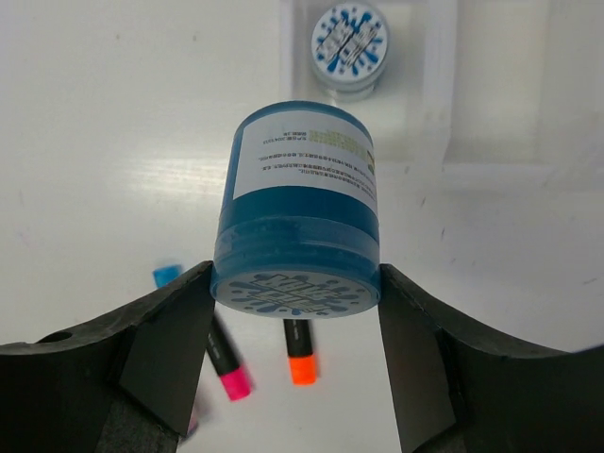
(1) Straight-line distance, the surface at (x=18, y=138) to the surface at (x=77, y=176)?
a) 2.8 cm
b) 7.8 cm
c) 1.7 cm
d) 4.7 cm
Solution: b
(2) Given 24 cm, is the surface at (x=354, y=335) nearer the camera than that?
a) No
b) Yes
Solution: a
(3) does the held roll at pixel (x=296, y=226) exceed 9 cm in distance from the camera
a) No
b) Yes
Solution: b
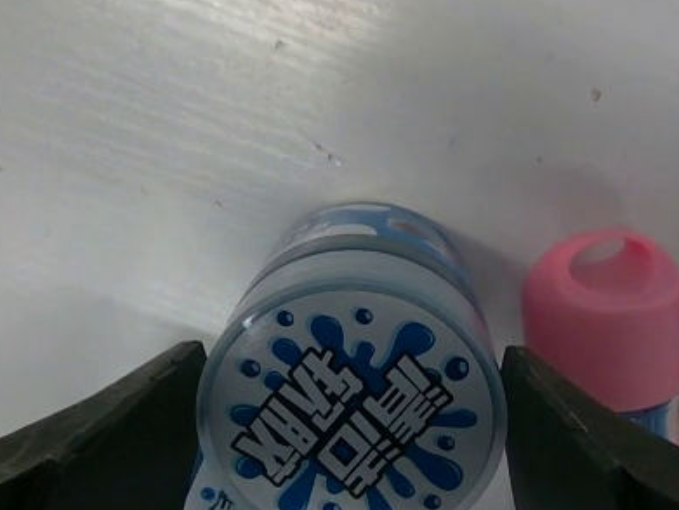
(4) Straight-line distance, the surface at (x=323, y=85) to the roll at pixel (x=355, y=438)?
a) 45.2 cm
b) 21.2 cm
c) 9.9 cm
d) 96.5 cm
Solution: c
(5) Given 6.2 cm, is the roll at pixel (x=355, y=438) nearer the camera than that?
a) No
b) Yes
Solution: a
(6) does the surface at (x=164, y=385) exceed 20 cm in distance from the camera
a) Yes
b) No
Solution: b
